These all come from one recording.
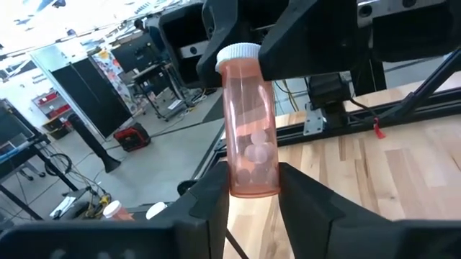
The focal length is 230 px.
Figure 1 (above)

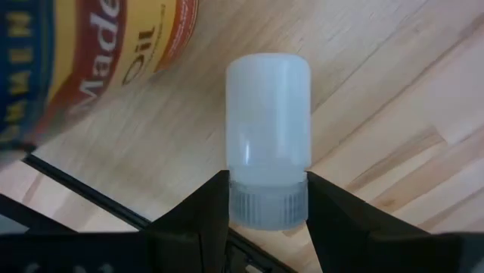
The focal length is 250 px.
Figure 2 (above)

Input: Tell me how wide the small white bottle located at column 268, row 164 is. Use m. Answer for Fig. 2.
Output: 0.031 m
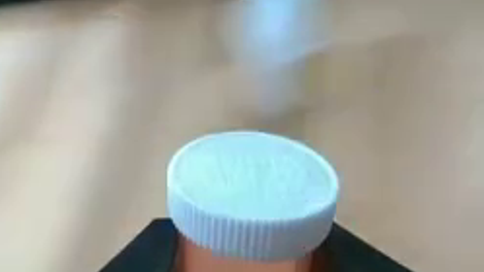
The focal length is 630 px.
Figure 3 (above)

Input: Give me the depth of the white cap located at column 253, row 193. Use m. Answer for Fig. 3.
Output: 0.093 m
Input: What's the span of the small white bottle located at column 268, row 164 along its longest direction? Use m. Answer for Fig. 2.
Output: 0.061 m
